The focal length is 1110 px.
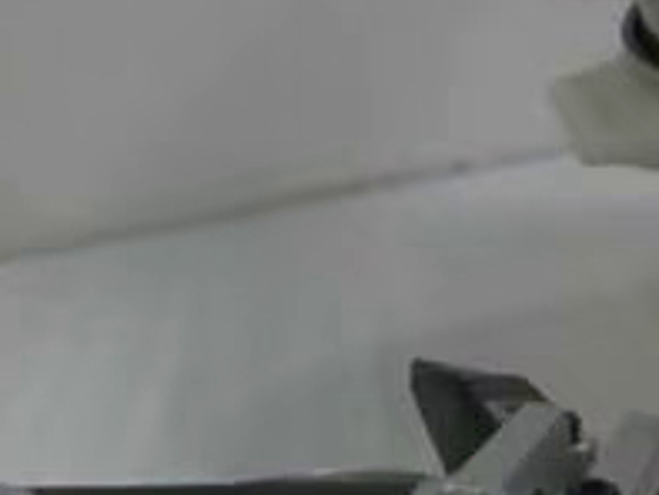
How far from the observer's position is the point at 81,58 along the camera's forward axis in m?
0.712

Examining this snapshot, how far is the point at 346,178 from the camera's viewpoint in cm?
74.2

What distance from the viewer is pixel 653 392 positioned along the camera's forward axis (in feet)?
1.532

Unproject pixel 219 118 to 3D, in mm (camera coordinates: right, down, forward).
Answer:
(-74, -85, 727)

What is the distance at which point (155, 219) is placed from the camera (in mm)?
752

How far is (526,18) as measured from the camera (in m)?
0.702

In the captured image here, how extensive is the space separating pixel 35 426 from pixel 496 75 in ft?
1.196

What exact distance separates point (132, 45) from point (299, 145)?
0.421ft

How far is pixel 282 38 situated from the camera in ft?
2.317

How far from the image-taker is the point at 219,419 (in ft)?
1.669

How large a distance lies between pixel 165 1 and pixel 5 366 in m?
0.256

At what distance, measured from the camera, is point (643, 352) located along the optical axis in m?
0.498

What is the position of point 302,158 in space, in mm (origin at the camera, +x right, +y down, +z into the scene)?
(-20, -59, 737)

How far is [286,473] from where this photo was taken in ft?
1.511

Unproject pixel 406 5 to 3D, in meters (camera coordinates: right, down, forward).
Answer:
(0.046, -0.152, 0.699)

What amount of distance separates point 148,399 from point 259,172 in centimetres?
24.3
